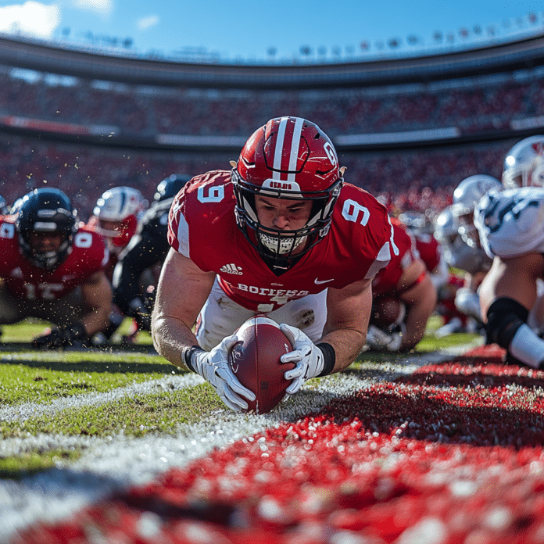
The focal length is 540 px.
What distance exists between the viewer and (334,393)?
250 centimetres

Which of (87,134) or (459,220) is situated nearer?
(459,220)

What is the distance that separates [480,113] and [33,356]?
2343cm

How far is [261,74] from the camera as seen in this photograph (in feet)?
85.6

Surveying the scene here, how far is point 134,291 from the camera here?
473 centimetres

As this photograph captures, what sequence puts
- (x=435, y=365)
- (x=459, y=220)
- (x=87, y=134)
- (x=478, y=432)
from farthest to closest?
(x=87, y=134) → (x=459, y=220) → (x=435, y=365) → (x=478, y=432)

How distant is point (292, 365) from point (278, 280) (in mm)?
606

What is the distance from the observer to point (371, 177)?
23703 mm

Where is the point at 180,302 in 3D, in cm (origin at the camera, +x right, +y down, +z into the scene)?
(-41, 14, 244)

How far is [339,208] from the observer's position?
2.50 metres

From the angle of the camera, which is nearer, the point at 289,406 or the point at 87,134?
the point at 289,406

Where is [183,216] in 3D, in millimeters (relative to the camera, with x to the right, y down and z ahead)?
(-401, -249, 2445)

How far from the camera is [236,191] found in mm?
2270

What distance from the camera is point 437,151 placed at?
23.8 metres

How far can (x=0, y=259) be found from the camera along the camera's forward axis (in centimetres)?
406

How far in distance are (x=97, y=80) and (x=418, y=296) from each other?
24.7m

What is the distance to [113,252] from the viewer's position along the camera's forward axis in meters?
5.71

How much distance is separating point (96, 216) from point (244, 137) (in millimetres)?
19304

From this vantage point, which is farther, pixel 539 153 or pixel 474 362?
pixel 539 153

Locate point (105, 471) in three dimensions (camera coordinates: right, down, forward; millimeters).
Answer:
(-399, 477, 1292)

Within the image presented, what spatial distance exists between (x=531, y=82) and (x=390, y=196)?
8.16 m

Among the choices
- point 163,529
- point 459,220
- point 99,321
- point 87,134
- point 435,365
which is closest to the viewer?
point 163,529

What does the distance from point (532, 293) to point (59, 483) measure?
321cm
